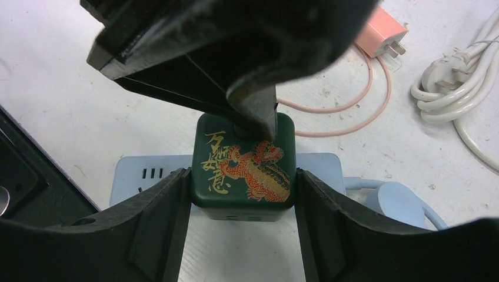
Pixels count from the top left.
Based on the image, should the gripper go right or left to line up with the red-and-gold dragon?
right
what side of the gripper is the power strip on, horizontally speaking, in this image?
left
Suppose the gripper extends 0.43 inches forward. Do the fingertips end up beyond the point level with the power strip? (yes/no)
no
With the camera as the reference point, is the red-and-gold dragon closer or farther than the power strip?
closer
